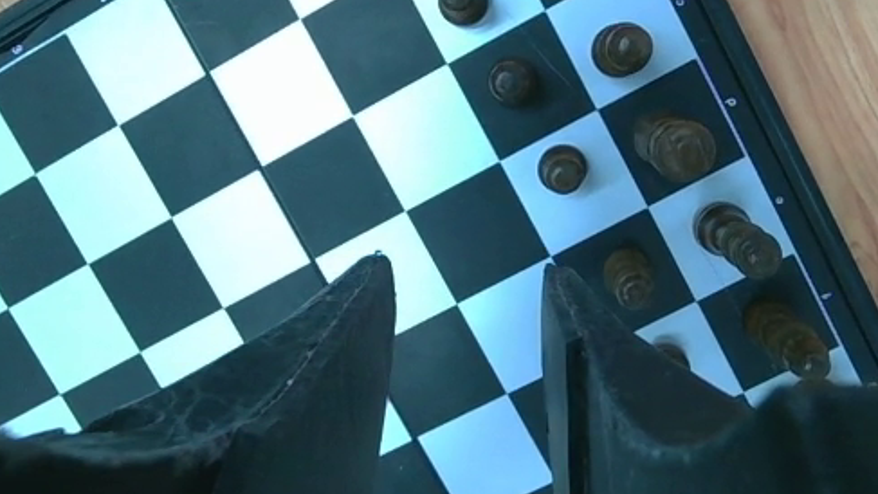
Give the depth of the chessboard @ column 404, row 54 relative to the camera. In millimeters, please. 250 mm.
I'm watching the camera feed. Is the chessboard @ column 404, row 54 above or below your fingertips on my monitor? Above.
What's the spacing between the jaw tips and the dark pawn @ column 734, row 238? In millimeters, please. 96 mm.
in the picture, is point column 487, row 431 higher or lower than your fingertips Lower.
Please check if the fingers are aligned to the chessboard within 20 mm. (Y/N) N.
